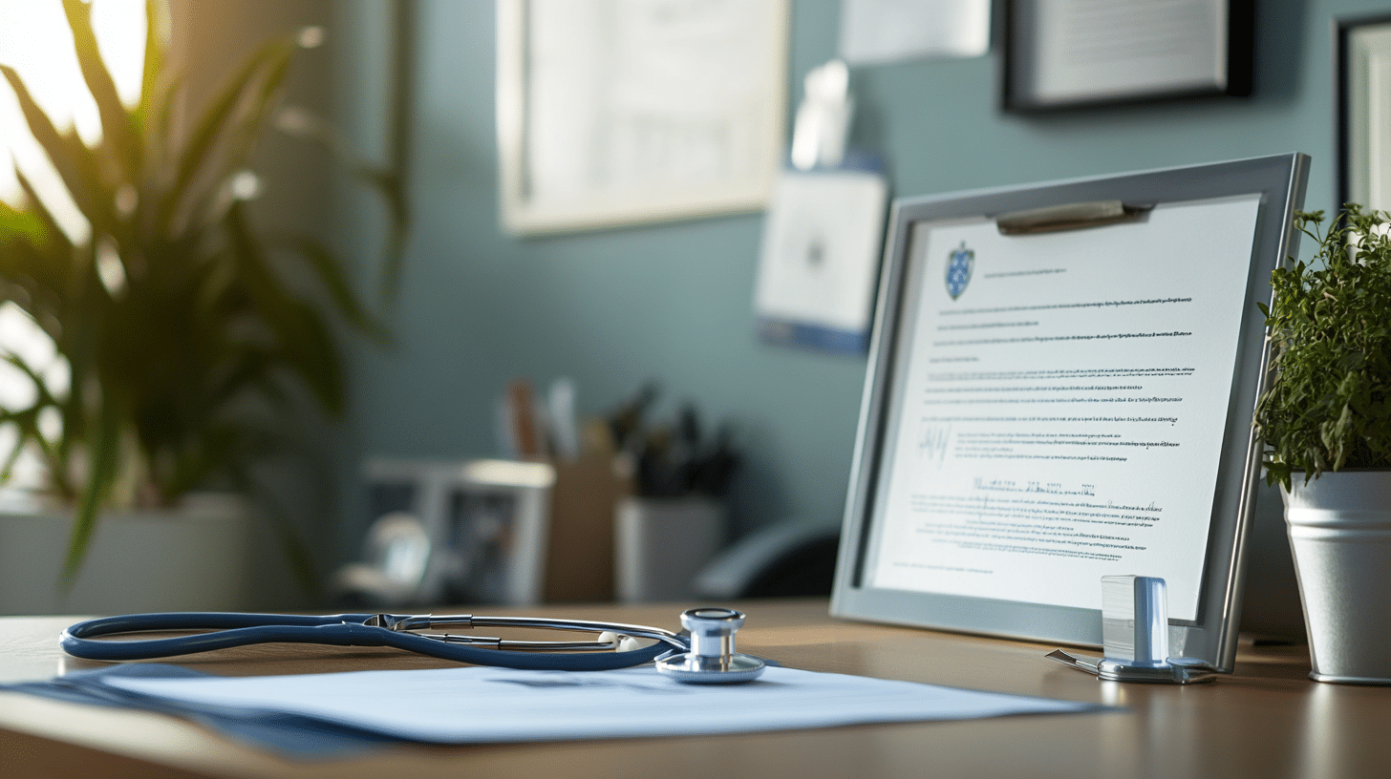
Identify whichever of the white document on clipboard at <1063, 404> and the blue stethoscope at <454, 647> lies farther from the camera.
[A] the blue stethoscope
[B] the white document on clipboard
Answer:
B
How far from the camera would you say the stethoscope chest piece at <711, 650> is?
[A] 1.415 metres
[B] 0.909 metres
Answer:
B
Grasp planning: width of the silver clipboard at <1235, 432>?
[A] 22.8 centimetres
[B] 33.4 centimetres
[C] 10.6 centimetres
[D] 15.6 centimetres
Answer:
A
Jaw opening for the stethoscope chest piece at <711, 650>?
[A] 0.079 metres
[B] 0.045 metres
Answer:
B
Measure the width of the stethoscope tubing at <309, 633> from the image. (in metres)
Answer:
0.011 metres
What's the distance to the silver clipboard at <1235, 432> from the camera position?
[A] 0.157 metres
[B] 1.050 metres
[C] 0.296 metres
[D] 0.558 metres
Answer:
B
